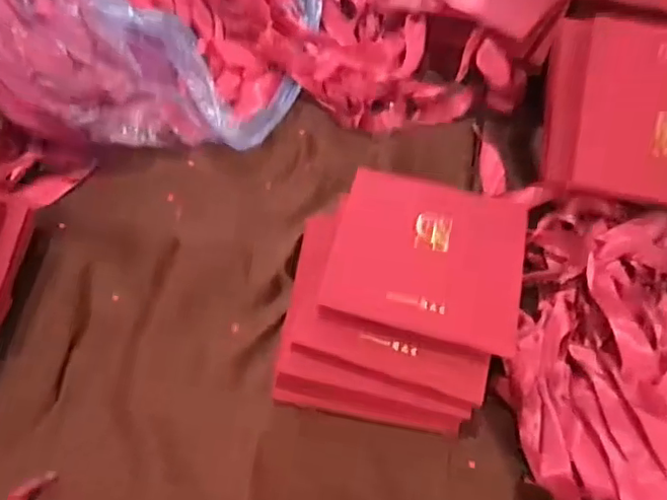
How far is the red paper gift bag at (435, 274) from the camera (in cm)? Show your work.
Endpoints: (331, 243), (521, 285)
Physical size: about 14.7 cm
Size in the image = sqrt((521 - 331)^2 + (285 - 243)^2) = 195 px
Focal length: about 580 px
Depth = focal length * physical size / size in the image = 580 * 14.7 / 195 = 43.7 cm
